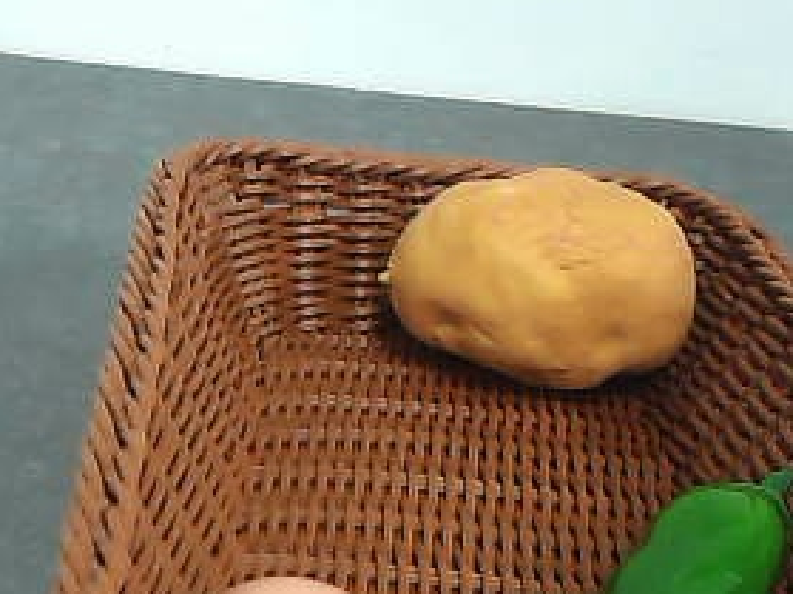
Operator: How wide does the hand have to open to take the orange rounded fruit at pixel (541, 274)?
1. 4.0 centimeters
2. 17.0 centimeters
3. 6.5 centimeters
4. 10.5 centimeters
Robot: 3.
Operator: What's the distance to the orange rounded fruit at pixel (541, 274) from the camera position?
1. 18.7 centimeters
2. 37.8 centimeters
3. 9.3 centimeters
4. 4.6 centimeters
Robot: 2.
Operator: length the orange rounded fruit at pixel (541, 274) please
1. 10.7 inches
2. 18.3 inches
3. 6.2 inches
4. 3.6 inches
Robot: 4.
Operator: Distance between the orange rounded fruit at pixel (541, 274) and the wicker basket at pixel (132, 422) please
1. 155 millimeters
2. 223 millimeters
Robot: 1.
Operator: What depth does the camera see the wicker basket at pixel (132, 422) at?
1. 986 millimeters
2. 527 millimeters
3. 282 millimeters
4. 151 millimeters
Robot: 3.
